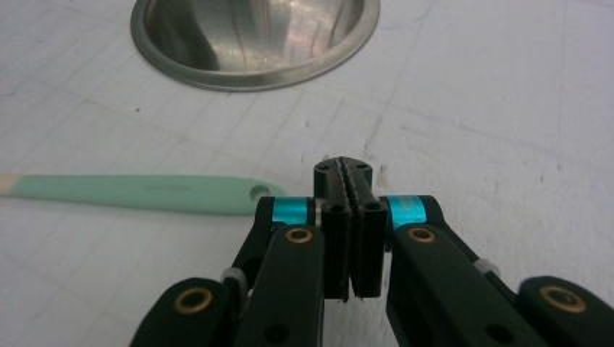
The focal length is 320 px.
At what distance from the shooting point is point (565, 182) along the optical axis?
0.126 m

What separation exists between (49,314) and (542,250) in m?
0.174

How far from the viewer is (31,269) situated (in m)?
0.114

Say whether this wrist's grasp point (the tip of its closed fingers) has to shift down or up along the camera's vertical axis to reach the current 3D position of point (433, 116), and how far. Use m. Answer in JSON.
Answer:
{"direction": "up", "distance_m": 0.033}

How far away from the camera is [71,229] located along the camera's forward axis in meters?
0.122

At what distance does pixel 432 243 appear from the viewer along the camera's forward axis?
2.54 inches

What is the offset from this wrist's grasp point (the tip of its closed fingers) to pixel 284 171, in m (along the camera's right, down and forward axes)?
(-0.018, -0.007, 0.020)

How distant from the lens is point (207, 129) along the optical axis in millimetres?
145

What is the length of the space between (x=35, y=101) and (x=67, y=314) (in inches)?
4.41

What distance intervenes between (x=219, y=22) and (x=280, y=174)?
0.336 ft

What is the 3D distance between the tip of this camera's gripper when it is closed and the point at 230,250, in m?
0.043

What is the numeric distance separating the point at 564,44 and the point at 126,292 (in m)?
0.237

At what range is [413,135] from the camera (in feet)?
0.459

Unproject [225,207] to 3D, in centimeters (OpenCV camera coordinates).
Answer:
(-3.2, 1.4, 12.3)

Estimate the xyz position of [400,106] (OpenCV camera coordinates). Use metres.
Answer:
(0.044, -0.032, 0.149)

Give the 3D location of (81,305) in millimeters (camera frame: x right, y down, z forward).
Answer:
(-78, 46, 107)

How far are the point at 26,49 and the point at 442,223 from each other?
0.758 ft

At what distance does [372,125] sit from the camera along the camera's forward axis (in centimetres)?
14.3

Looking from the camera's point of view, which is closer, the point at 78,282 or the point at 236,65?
the point at 78,282

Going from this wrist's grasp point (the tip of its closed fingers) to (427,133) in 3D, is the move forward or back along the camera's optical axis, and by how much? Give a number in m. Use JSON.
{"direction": "forward", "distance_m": 0.028}

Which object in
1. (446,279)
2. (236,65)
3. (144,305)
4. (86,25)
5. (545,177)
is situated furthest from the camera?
(86,25)

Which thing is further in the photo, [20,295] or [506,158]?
[506,158]

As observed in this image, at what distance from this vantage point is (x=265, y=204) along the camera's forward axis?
0.273ft

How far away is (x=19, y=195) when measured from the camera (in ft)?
0.425

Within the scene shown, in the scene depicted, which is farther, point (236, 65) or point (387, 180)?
point (236, 65)

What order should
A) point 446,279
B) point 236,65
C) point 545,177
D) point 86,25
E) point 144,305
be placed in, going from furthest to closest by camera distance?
point 86,25 > point 236,65 > point 545,177 > point 144,305 > point 446,279

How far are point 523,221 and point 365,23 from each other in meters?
0.125
